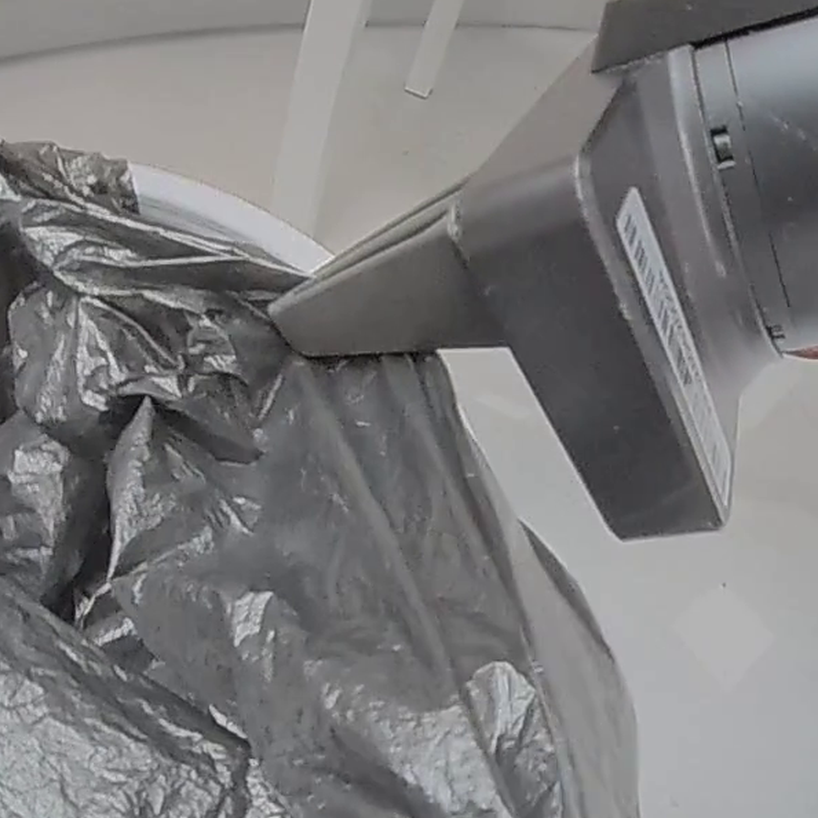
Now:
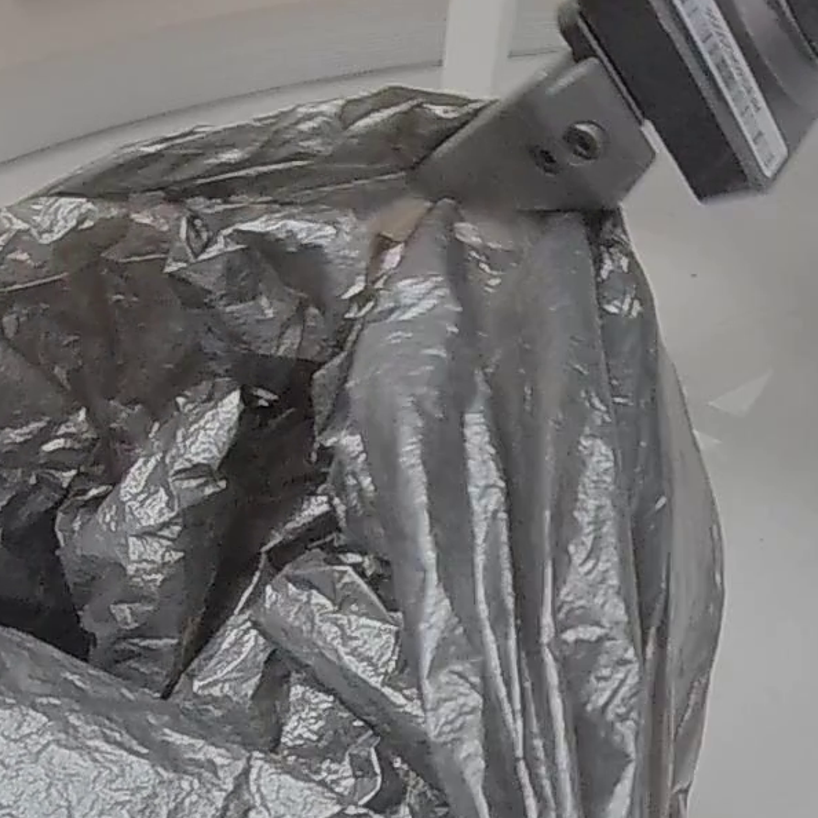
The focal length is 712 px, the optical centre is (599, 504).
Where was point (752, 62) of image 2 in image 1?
moved
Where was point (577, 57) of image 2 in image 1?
moved
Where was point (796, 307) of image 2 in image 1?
hidden
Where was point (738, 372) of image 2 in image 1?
hidden
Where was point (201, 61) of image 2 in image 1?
[48, 7]
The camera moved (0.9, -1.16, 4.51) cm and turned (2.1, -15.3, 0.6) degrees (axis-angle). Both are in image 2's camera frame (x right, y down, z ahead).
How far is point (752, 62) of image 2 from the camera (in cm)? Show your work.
Match in image 1: it moved, so can't triangulate
Estimated depth ≈ 11.4 cm
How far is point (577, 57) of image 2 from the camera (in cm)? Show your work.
Match in image 1: it moved, so can't triangulate
Estimated depth ≈ 11.7 cm
